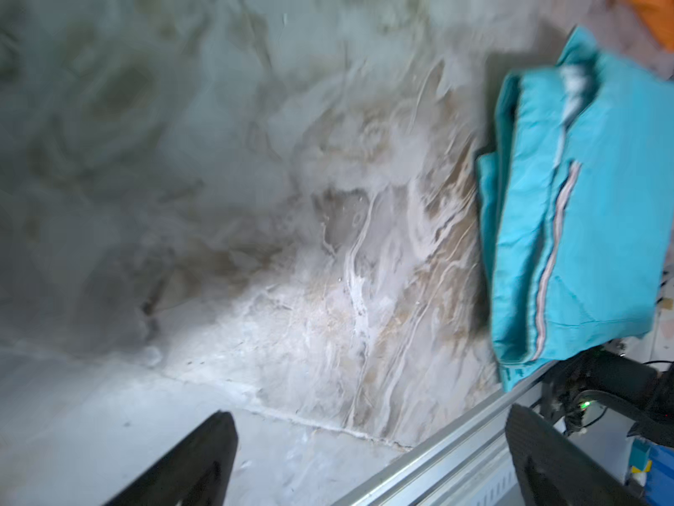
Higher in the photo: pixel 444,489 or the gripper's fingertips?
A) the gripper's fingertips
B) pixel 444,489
A) the gripper's fingertips
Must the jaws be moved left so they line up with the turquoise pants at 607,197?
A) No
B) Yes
A) No
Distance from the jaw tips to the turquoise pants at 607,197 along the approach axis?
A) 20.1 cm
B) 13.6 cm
A) 20.1 cm
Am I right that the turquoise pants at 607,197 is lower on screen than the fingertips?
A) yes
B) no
B) no
